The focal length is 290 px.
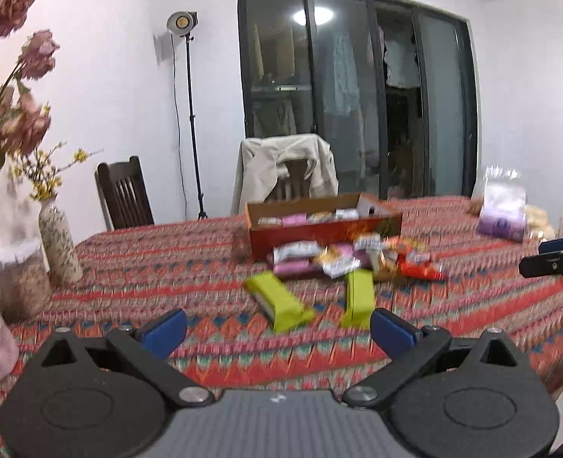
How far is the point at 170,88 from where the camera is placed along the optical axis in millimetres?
1679

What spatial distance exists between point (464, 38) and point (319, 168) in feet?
7.849

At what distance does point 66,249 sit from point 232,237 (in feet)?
1.295

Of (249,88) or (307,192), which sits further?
(249,88)

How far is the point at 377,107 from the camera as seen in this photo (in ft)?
7.251

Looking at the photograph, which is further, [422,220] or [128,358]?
[422,220]

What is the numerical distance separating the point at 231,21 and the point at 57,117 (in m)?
1.696

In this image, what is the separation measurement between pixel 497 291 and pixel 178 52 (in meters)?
2.118

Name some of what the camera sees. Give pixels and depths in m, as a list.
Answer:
- snacks (351, 259): 0.480 m
- table (135, 268): 0.546 m
- light stand (189, 110): 1.778 m
- cardboard box (320, 234): 0.553 m
- purple-and-white bag (501, 210): 0.576 m
- beige jacket (286, 172): 1.503 m

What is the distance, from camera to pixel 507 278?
0.397m

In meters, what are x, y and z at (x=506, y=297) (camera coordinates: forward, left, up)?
(0.346, -0.361, -0.105)

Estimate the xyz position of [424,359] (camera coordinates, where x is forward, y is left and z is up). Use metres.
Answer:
(0.071, -0.042, -0.038)

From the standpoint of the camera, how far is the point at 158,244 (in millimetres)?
681

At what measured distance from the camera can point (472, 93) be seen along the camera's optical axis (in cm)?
218.6

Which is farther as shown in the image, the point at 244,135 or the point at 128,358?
the point at 244,135

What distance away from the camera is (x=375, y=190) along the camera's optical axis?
2457 millimetres

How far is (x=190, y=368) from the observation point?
0.286 metres

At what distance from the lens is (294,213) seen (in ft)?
2.503
